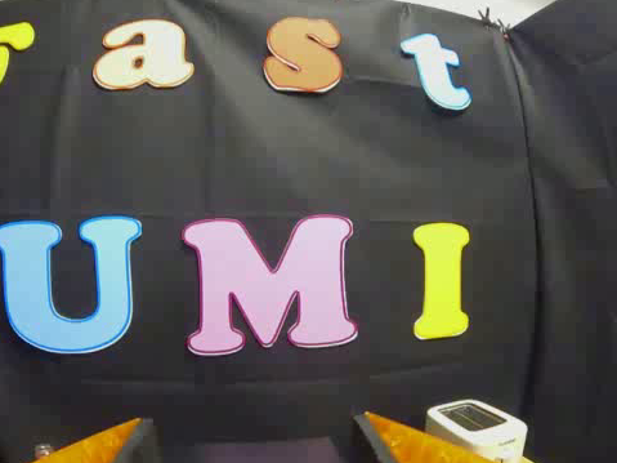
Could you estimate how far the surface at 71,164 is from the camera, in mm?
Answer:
Roughly 820mm.
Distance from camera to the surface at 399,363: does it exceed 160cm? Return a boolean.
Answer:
False
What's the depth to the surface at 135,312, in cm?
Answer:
Roughly 79.2cm.
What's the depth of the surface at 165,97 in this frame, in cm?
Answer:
Roughly 92.2cm.
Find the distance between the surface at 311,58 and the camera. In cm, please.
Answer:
Roughly 107.0cm.
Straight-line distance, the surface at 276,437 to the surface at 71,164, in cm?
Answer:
Roughly 82.0cm.
